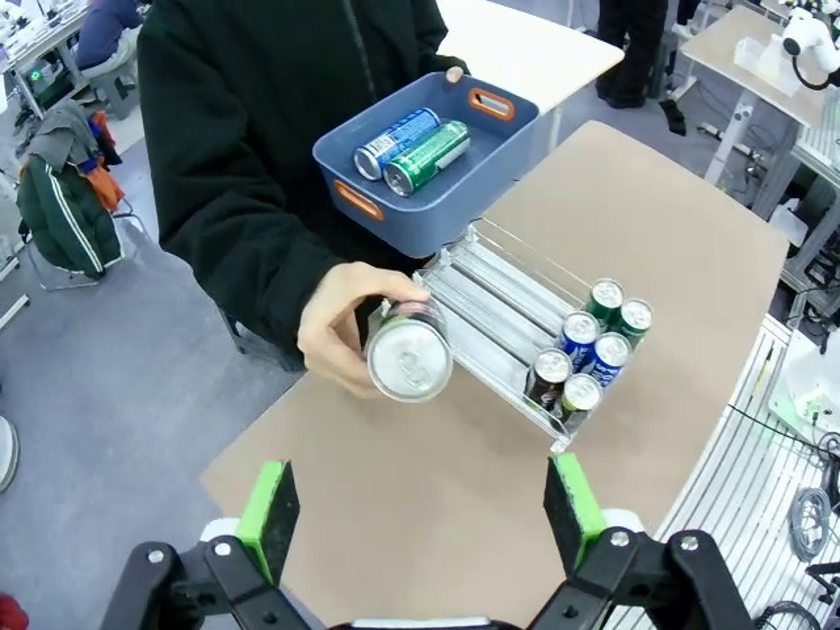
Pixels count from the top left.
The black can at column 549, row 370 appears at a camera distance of 61.9 cm.
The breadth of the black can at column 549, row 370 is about 4.9 cm.
